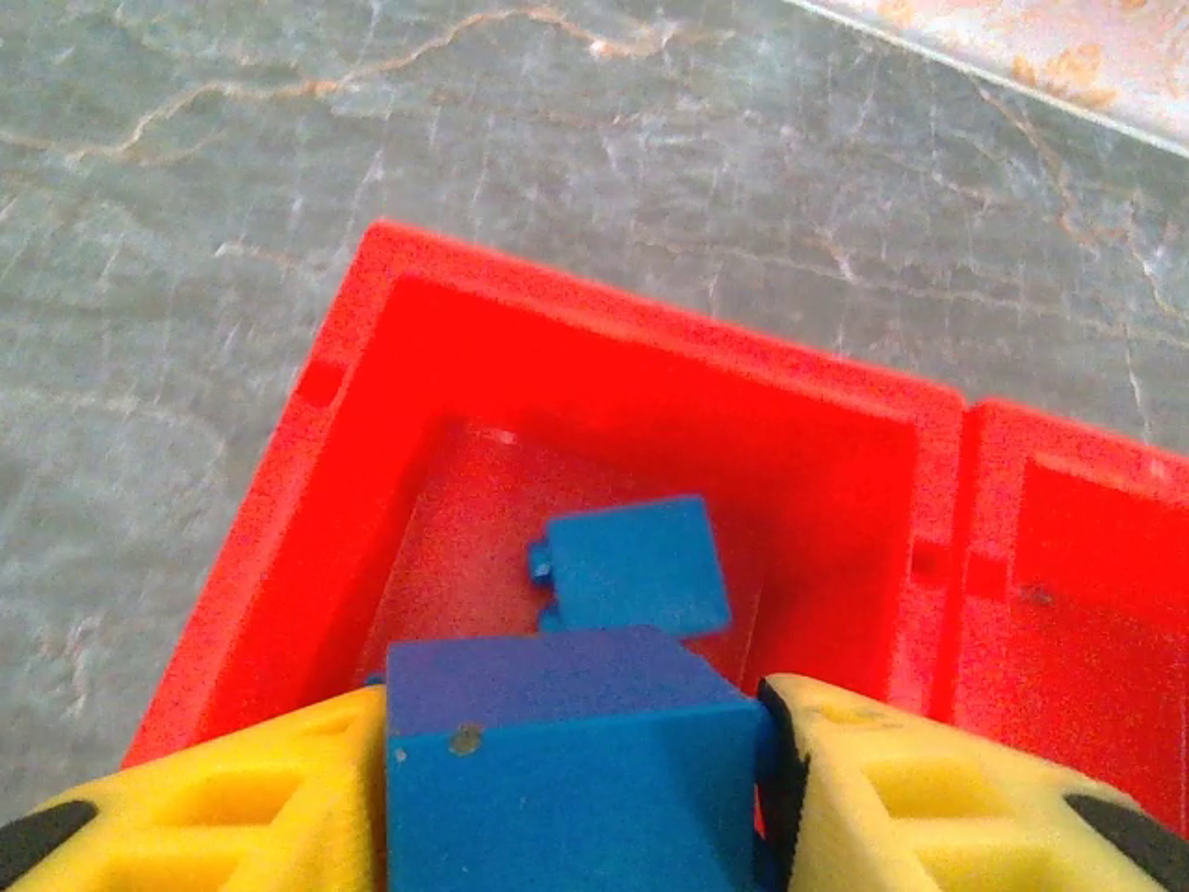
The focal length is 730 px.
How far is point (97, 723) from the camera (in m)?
0.179
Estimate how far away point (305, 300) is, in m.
0.218
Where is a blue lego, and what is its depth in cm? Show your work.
Position in the image: (571, 760)
Opposite edges: (387, 759), (755, 759)
Size in the image = 755 - 387 = 368 px
Real size ≈ 3.8 cm
Distance from the camera = focal length × real size / size in the image = 730 × 3.8 / 368 = 7.5 cm
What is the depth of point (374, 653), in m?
0.186
